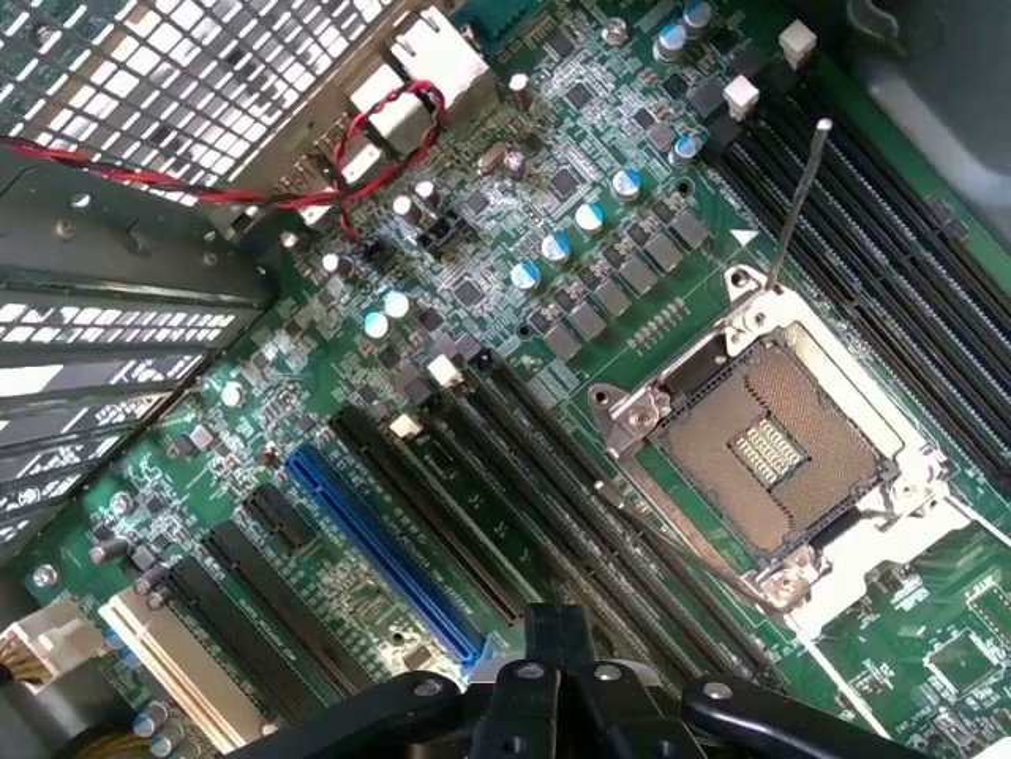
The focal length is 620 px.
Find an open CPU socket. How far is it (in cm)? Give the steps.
Pixel: (774, 443)
Opposite edges: (715, 512), (869, 373)
Size in pixels = sqrt((869 - 715)^2 + (512 - 373)^2) = 207 px
Actual size: about 6.4 cm
Distance from the camera = focal length * actual size / size in pixels = 620 * 6.4 / 207 = 19.2 cm
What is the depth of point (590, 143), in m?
0.195
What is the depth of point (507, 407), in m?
0.204
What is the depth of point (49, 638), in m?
0.206
